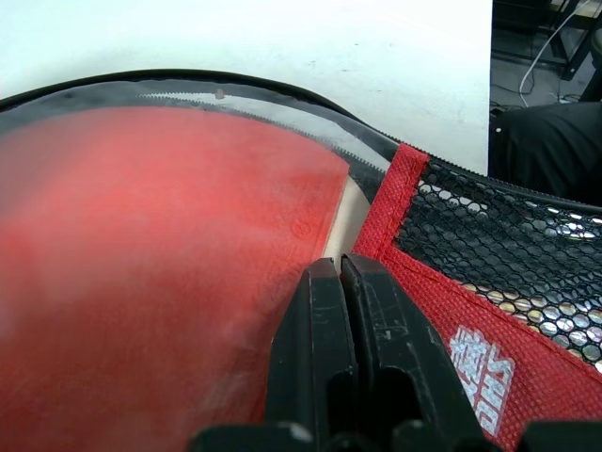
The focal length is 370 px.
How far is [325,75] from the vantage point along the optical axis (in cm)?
21.5

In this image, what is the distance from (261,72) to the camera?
209 millimetres

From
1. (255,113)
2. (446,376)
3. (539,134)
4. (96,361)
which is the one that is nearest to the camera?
(446,376)

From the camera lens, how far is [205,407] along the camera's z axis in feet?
0.28

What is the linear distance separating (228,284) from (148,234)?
0.03 m

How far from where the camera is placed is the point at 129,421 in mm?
81

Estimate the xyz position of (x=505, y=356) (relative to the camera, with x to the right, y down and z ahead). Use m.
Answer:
(0.053, 0.033, 0.095)

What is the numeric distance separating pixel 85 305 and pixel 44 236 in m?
0.03

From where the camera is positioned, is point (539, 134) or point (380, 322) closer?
point (380, 322)

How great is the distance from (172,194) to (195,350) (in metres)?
0.05

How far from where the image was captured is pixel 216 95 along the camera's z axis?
0.15 meters

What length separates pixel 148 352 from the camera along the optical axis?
88 millimetres

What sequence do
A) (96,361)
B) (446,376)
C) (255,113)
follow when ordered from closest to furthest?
1. (446,376)
2. (96,361)
3. (255,113)

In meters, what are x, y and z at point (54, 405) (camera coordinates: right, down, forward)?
(-0.055, 0.039, 0.081)

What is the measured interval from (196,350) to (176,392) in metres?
0.01

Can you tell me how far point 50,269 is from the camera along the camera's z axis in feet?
0.32

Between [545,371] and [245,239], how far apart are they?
8.5 centimetres

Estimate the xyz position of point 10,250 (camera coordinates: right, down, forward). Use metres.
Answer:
(-0.081, 0.006, 0.101)

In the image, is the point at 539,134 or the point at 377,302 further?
the point at 539,134

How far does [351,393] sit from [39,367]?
74 millimetres

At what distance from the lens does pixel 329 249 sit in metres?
0.11

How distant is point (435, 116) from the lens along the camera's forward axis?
0.652ft
